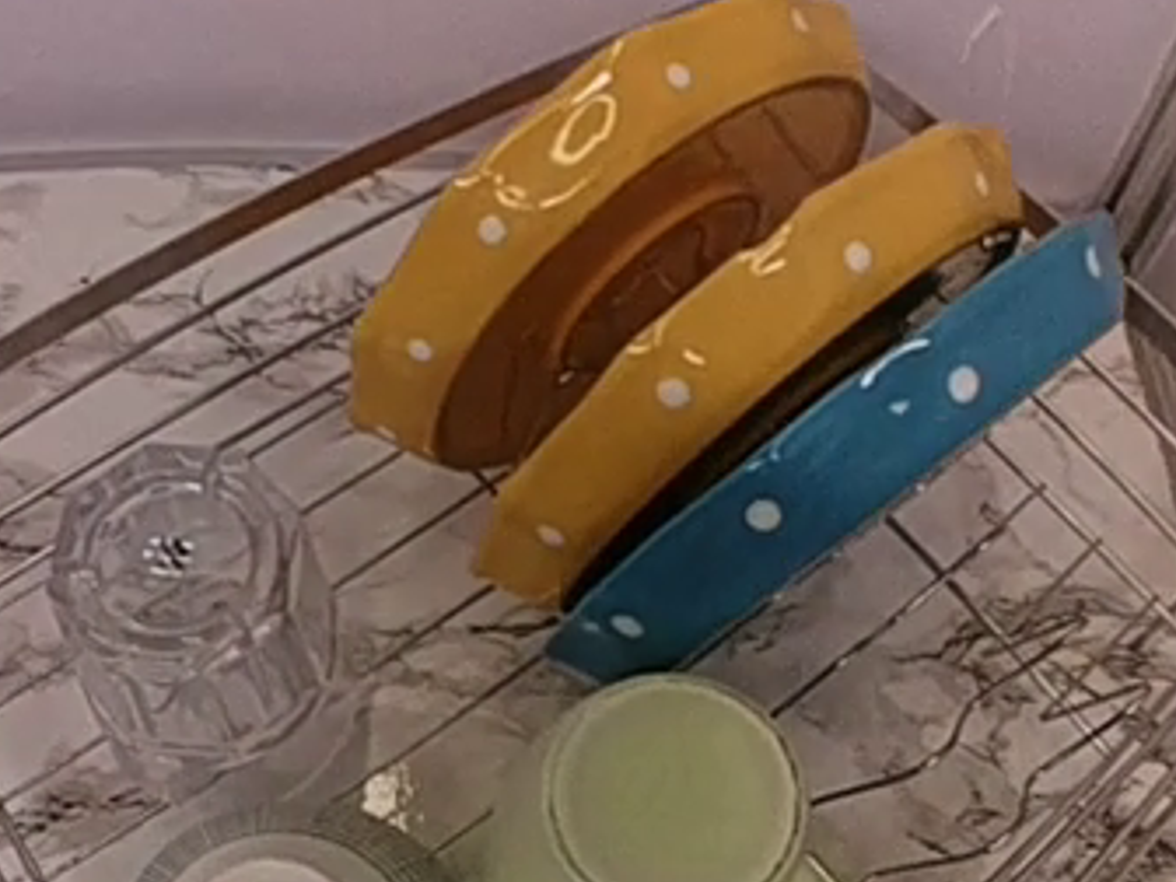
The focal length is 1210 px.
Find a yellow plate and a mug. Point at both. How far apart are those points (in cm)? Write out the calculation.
Yellow plate: pixel (939, 194), depth ≈ 25.4 cm
Mug: pixel (652, 876), depth ≈ 24.3 cm
Offset across the image ≈ 16.4 cm
Depth offset = 25.4 - 24.3 = 1.1 cm
Total distance = √(offset across the image² + depth offset²) = √(16.4² + 1.1²) = 16.4 cm
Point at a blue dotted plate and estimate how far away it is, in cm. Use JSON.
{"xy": [894, 421], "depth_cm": 23.2}
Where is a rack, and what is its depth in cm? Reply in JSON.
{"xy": [1016, 670], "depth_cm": 40.8}
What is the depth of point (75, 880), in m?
0.365
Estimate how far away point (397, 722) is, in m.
0.395
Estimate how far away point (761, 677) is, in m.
0.405
